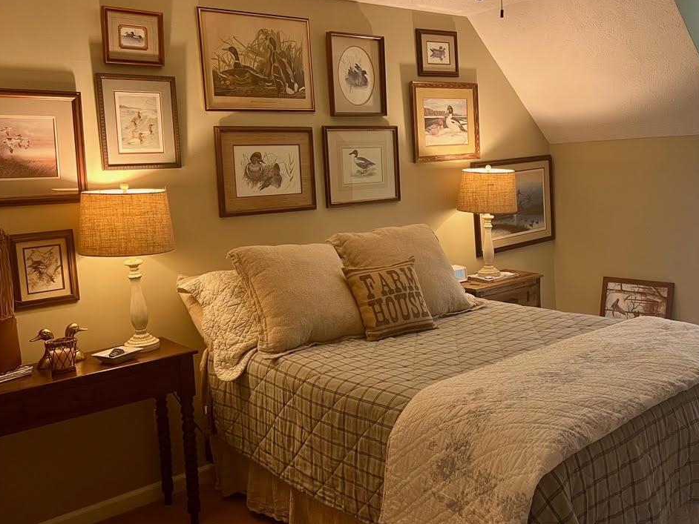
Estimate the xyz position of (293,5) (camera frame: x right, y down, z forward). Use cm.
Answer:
(-29, -134, 366)

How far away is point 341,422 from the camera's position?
8.02 feet

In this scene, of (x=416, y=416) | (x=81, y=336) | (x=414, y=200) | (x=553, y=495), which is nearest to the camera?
(x=553, y=495)

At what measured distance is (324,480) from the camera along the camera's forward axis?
2.53 m

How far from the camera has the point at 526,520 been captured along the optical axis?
1789 mm

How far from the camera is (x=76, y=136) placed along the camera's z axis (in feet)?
10.0

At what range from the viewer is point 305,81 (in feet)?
12.2

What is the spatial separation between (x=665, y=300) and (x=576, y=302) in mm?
714

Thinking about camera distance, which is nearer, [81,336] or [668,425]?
[668,425]

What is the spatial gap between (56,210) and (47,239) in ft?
0.41

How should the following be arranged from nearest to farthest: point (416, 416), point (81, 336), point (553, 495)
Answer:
point (553, 495) → point (416, 416) → point (81, 336)

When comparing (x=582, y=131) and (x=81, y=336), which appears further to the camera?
(x=582, y=131)

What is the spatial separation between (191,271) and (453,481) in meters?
1.86

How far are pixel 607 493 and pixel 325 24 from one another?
2796 millimetres

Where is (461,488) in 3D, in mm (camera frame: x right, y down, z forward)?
(313, 628, 1966)

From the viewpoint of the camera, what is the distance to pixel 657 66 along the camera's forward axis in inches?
155

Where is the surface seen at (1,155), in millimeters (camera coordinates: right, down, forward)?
(-1377, -426, 2889)

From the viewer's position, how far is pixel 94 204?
2.88m

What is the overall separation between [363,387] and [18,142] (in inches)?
67.7

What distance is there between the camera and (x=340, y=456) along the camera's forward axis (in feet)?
8.03

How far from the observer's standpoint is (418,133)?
14.0 feet

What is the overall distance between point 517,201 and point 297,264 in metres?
2.18

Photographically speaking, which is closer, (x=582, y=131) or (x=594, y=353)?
(x=594, y=353)
